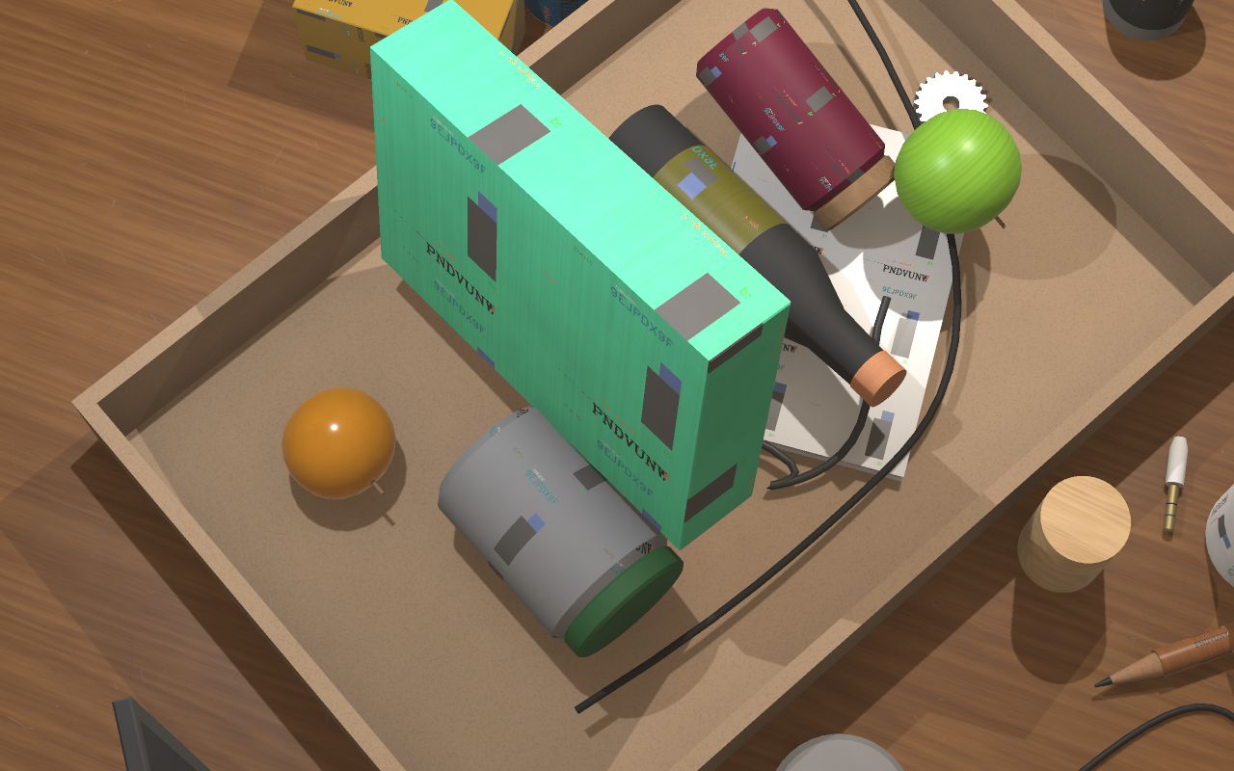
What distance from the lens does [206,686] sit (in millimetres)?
1322

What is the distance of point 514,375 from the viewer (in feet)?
4.25

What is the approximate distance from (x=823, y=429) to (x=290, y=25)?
0.44 m

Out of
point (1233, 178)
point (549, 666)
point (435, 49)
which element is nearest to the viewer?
point (435, 49)

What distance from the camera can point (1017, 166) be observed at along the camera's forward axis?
1.33 meters

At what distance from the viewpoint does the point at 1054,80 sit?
1.39 metres

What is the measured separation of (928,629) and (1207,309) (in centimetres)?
25.2

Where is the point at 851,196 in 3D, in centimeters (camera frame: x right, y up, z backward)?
(14.2, 11.5, -135.0)

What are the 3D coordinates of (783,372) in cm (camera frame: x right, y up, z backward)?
(10.3, 0.8, -137.3)

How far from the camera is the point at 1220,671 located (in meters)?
1.33

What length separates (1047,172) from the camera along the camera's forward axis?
56.22 inches

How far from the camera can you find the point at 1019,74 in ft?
4.67

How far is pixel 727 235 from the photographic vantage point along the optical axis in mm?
1337

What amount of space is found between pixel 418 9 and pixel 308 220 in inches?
6.12

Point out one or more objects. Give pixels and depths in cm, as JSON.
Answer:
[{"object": "plug", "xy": [1174, 479], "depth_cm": 135.5}]

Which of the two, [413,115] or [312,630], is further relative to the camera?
[312,630]

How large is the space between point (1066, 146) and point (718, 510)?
372mm

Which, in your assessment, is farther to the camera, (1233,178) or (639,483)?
(1233,178)
